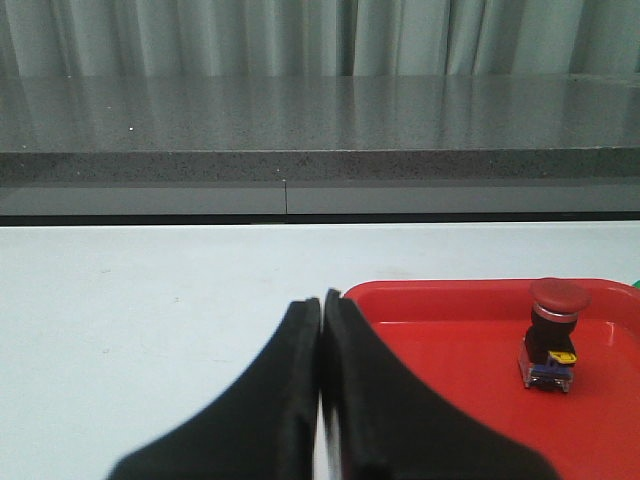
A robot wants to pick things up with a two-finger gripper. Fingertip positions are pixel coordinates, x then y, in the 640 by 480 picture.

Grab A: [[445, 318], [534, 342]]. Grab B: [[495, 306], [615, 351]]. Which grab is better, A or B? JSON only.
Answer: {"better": "B", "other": "finger_hits_object"}

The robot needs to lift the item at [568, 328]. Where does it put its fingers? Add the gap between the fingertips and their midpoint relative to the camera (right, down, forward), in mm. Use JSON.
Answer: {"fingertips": [[506, 315], [600, 340]], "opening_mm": 61, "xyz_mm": [164, 78, 350]}

